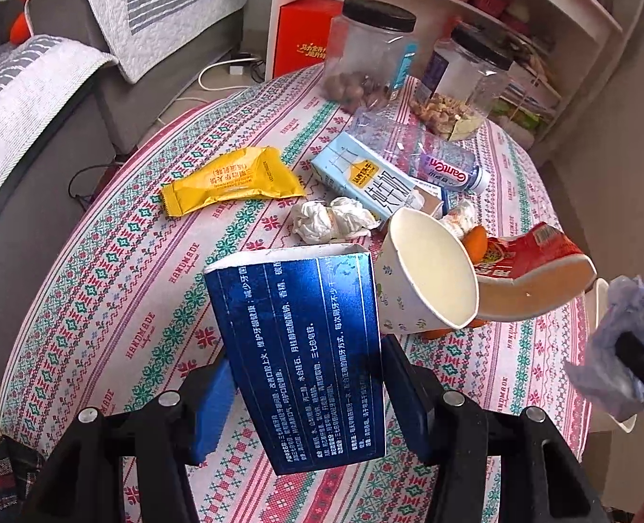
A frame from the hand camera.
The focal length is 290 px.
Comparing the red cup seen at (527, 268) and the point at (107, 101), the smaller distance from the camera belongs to the red cup seen at (527, 268).
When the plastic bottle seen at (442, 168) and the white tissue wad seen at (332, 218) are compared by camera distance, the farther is the plastic bottle.
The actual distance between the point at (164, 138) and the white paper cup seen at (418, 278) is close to 12.4 inches.
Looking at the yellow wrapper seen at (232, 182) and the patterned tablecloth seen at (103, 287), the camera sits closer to the patterned tablecloth.
